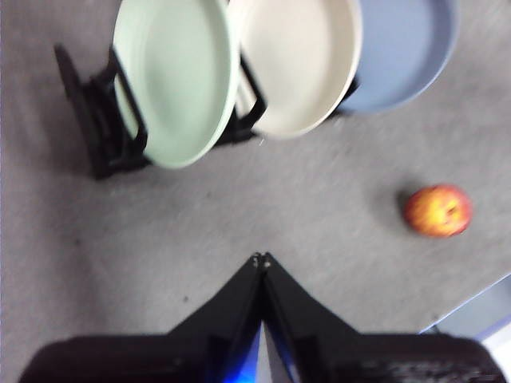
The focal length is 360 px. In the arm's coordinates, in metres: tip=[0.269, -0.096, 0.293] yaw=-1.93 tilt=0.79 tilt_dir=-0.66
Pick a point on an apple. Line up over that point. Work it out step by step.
Apple: pixel (438, 211)
Going straight down, the gripper lands at: (184, 320)
Error right in the picture ≈ 0.298 m
Error up in the picture ≈ 0.129 m
Picture right, in the arm's axes = (cos(yaw), sin(yaw)) = (cos(-1.93), sin(-1.93)) = (-0.352, -0.936)
Picture up, in the arm's axes = (-sin(yaw), cos(yaw)) = (0.936, -0.352)
Move = error right * picture right + error up * picture up = 0.298 * (-0.352, -0.936) + 0.129 * (0.936, -0.352) = (0.016, -0.324) m
Goal = tip + move = (0.269, -0.096) + (0.016, -0.324) = (0.285, -0.420) m
Length of the move = sqrt(0.016^2 + (-0.324)^2) = 0.324 m
Lined up already (within 0.02 m)? 0.324 >= 0.02, so no
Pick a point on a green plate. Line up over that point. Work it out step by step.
Green plate: pixel (174, 78)
Going straight down, the gripper lands at: (184, 320)
Error right in the picture ≈ -0.036 m
Error up in the picture ≈ 0.233 m
Picture right, in the arm's axes = (cos(yaw), sin(yaw)) = (cos(-1.93), sin(-1.93)) = (-0.352, -0.936)
Picture up, in the arm's axes = (-sin(yaw), cos(yaw)) = (0.936, -0.352)
Move = error right * picture right + error up * picture up = -0.036 * (-0.352, -0.936) + 0.233 * (0.936, -0.352) = (0.231, -0.048) m
Goal = tip + move = (0.269, -0.096) + (0.231, -0.048) = (0.500, -0.144) m
Length of the move = sqrt(0.231^2 + (-0.048)^2) = 0.236 m
Lined up already (within 0.02 m)? 0.236 >= 0.02, so no
